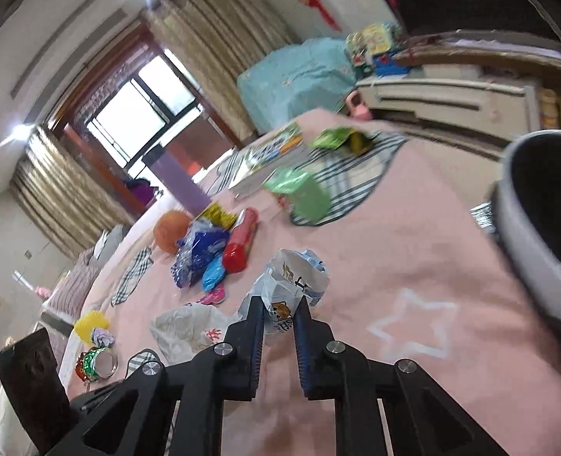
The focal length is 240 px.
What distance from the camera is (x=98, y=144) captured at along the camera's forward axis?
274.8 centimetres

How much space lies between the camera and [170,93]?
3034 millimetres

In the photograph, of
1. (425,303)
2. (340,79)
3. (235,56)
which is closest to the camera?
(425,303)

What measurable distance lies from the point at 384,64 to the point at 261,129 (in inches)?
53.20

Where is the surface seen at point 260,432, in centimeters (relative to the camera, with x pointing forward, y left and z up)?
(12.1, 1.3, -14.5)

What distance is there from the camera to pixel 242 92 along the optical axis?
6.531 feet

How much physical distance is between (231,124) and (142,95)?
2.130 metres

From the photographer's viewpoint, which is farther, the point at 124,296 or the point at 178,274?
the point at 124,296

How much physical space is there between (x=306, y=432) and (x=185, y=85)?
2717 millimetres

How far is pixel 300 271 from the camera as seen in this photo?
130 mm

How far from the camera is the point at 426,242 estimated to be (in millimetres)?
156

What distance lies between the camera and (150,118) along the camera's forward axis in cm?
311.0

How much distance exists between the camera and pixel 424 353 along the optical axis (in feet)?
0.352

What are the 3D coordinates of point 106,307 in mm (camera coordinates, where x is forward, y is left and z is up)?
(525, 507, -222)

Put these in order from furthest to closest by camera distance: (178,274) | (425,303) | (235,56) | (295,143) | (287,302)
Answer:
(235,56), (295,143), (178,274), (425,303), (287,302)

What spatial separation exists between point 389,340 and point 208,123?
385.1 centimetres

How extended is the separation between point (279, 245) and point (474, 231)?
20.3 centimetres

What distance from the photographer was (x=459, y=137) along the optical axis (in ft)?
2.841

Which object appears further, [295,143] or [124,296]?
[124,296]

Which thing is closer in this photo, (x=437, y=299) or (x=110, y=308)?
(x=437, y=299)

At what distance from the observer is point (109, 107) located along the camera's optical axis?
108.19 inches

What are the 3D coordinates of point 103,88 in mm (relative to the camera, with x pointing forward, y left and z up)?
(1984, 2219, 1831)

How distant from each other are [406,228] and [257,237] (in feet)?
0.627
